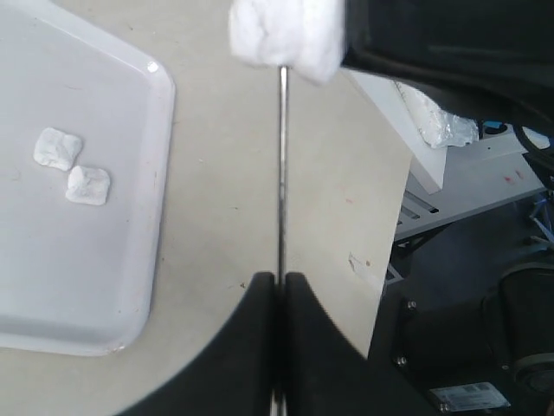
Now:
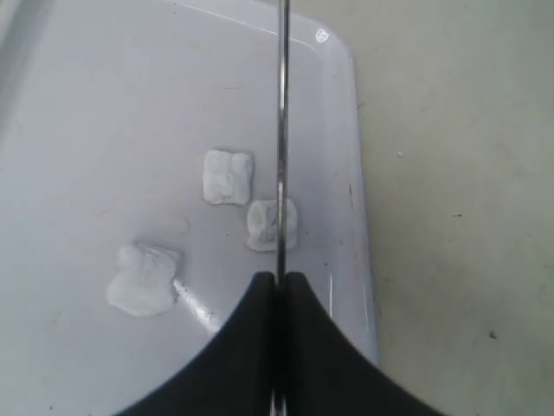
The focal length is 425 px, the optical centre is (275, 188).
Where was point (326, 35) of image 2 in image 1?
[156, 67]
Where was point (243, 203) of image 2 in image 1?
[66, 169]
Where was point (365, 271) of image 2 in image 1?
[156, 229]
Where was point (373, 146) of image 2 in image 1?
[180, 151]
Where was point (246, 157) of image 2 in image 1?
[76, 139]
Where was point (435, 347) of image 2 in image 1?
[199, 286]
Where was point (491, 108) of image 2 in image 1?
[274, 145]
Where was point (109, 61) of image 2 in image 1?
out of view
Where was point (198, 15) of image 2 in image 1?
[53, 30]
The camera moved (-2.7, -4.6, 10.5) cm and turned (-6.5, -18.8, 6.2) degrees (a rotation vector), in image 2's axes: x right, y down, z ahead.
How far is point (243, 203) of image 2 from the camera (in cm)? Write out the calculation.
In image 1: (66, 169)
Lens distortion: small
With the camera's turn undone = (66, 169) rotated by (6.5, 18.8, -6.2) degrees = (216, 138)
Shift in y = 138 − 203 = -65 px
Pixels from centre = 138 − 188 = -50 px
Depth = (focal length × move down − pixels from centre × move ahead) ÷ shift = (425 × (-4.6) − (-50) × 10.5) ÷ (-65) = (-1955 − (-525)) ÷ (-65) = -1430 ÷ (-65) = 22.0 cm
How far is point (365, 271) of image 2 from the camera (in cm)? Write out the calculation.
In image 1: (156, 229)
Lens distortion: small
With the camera's turn undone = (156, 229) rotated by (6.5, 18.8, -6.2) degrees = (301, 184)
Shift in y = 184 − 271 = -87 px
Pixels from centre = 184 − 188 = -4 px
Depth = (focal length × move down − pixels from centre × move ahead) ÷ shift = (425 × (-4.6) − (-4) × 10.5) ÷ (-87) = (-1955 − (-42)) ÷ (-87) = -1913 ÷ (-87) = 22.0 cm
